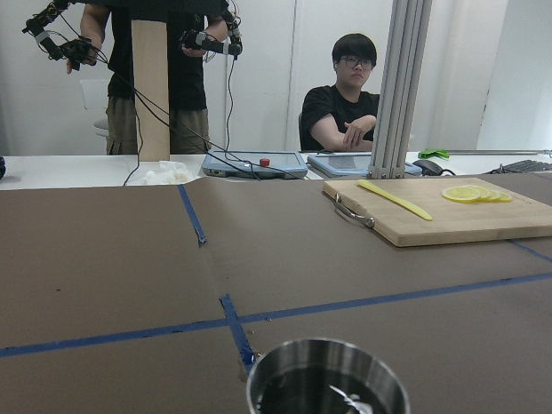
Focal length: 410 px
Point (124, 162) or the seated person @ (348, 108): which one is nearer the camera?

point (124, 162)

How far away from the viewer does point (221, 32) sit, in inches?

approximately 54.2 in

Please report the distance between the lens and point (109, 290). In inches, please.

approximately 15.0 in

What's the distance to point (516, 271) from the camera position, in inches?

approximately 18.6 in

How far is the seated person @ (348, 108) away from point (347, 232), in inches?

approximately 56.2 in

Let me check the distance from point (425, 33) to point (516, 271). In inches, please.

approximately 18.0 in

